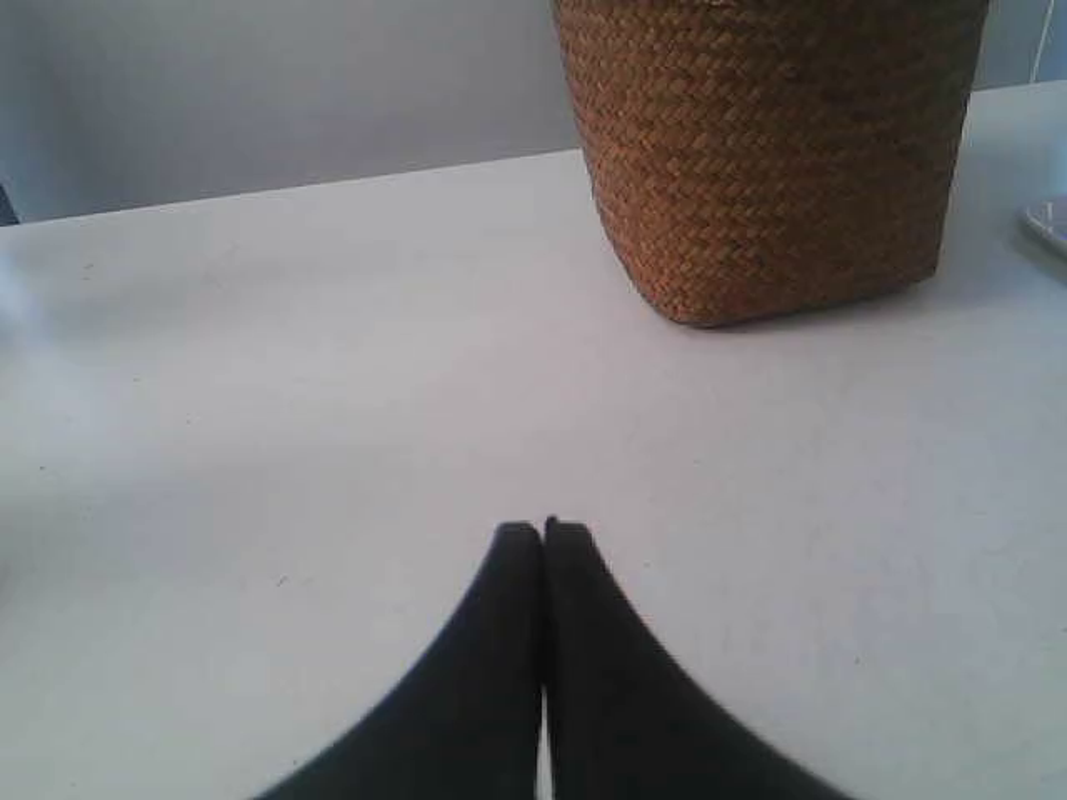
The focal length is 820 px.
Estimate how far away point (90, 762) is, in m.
0.269
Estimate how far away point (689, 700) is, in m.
0.074
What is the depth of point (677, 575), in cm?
31.3
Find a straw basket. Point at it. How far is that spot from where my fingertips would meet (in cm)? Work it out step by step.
Where the fingertips would meet: pixel (542, 581), depth ≈ 12.0 cm
Straw basket: pixel (772, 140), depth ≈ 37.9 cm
Forward = object depth − fingertip depth = 37.9 − 12.0 = 25.9 cm
Right of the fingertips ≈ 10.9 cm
Down from the fingertips ≈ -13.4 cm
Distance = √(forward² + right² + down²) = √(25.9² + 10.9² + (-13.4)²) = 31.1 cm
